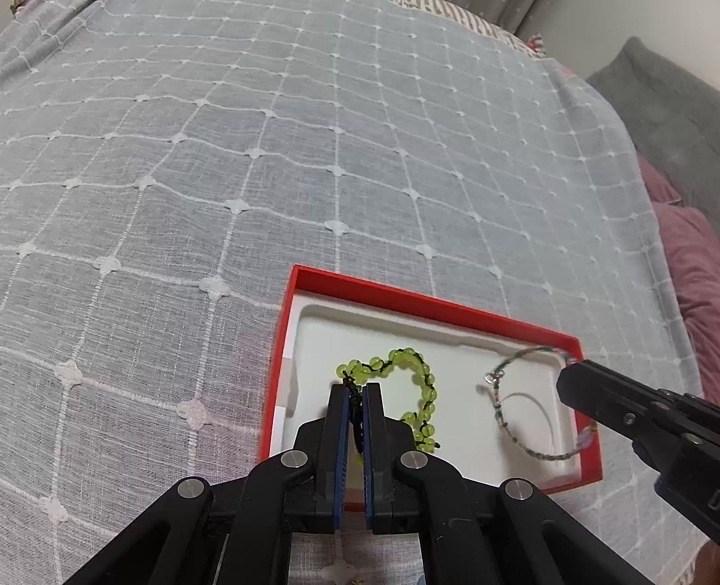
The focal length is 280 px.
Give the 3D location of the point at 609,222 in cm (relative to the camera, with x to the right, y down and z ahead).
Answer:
(48.9, -15.3, 48.8)

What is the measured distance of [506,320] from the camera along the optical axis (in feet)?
0.568

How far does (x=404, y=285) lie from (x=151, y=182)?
20.7 cm

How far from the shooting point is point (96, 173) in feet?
0.594

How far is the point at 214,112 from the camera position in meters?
0.262

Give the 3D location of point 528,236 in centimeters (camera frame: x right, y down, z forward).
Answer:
(19.8, -7.6, 34.2)

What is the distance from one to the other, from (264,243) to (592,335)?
0.339 meters

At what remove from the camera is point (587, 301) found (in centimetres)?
32.1

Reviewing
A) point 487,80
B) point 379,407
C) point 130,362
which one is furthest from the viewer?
point 487,80

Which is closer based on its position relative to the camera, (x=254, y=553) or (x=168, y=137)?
(x=254, y=553)

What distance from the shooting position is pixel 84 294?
0.465ft

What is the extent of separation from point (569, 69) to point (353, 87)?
0.731 meters

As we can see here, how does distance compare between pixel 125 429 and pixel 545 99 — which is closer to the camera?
pixel 125 429

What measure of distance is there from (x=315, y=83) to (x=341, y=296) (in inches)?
14.19

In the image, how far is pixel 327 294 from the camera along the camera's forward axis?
15.3 cm

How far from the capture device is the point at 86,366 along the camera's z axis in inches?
4.94

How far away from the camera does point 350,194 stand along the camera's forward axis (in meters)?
0.264

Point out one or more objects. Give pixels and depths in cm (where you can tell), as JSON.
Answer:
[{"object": "thin multicoloured bead bracelet", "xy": [508, 405]}, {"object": "red box", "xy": [404, 297], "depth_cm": 15.7}, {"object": "green bead bracelet", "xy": [407, 396]}]
